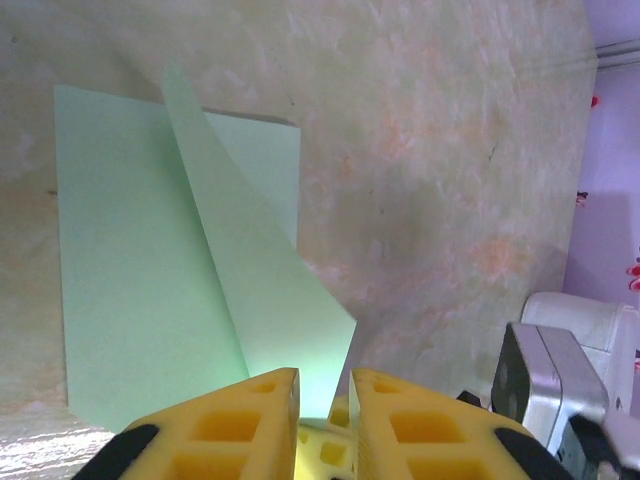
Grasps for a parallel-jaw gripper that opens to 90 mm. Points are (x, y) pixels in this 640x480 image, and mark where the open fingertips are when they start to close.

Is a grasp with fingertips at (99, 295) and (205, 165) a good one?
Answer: No

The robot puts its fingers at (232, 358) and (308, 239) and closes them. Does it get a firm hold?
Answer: Yes

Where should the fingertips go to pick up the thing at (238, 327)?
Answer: [[231, 369], [312, 254]]

